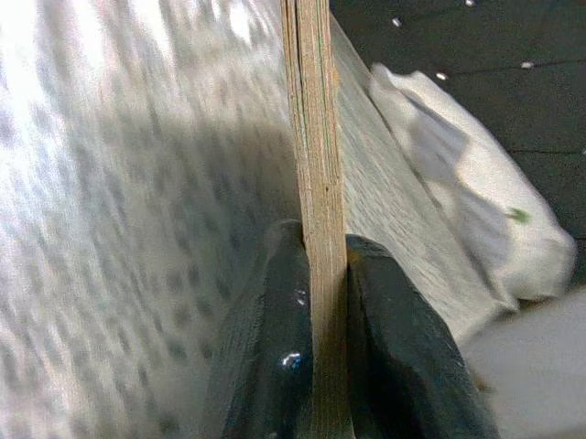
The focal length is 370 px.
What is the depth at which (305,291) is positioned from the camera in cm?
6.9

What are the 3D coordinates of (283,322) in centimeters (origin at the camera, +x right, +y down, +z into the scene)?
(-0.2, 1.7, 6.2)

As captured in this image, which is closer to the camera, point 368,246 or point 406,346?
point 406,346

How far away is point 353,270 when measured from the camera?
7.5 centimetres

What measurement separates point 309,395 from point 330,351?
0.018m

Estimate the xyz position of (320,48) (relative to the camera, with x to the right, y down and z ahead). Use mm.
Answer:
(6, -39, 84)

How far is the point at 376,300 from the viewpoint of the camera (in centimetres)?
6.6

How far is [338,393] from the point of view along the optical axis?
76 millimetres

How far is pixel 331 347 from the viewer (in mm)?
77

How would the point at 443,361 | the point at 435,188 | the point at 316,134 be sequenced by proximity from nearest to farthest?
the point at 443,361
the point at 316,134
the point at 435,188

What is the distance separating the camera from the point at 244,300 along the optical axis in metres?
0.068

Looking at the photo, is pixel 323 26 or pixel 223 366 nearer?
pixel 223 366

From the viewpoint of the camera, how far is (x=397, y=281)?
70mm

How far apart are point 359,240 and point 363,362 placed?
2.8 cm

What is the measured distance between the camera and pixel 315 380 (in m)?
0.076

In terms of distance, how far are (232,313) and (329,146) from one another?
40 mm

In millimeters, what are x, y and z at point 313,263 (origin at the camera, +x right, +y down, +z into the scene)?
(4, 9, 78)

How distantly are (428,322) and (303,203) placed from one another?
1.29 inches

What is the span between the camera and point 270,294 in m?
0.066

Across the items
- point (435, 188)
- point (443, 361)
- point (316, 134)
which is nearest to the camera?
point (443, 361)

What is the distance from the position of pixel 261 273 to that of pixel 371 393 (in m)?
0.029

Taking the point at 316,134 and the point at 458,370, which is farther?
the point at 316,134
